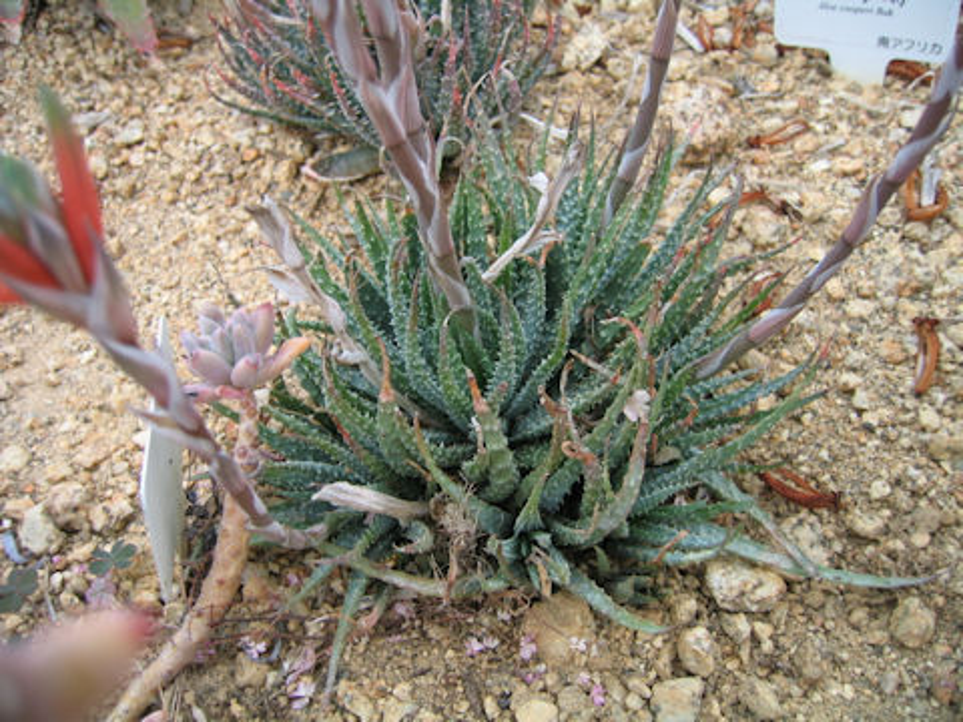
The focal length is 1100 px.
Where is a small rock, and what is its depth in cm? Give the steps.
Pixel: (743, 586)
Opposite edges: (707, 578), (781, 596)
Apparent size = √((781 - 707)² + (596 - 578)²) = 76 px
Actual size ≈ 2.7 cm
Depth = focal length × actual size / apparent size = 1100 × 2.7 / 76 = 39.1 cm
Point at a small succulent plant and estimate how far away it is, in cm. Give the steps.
Pixel: (235, 351)
Opposite edges: (189, 364), (303, 339)
Apparent size = √((303 - 189)² + (364 - 339)²) = 117 px
Actual size ≈ 3.4 cm
Depth = focal length × actual size / apparent size = 1100 × 3.4 / 117 = 32.0 cm
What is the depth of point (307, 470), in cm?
38.4
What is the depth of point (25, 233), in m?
0.215
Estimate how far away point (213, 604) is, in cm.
37.3
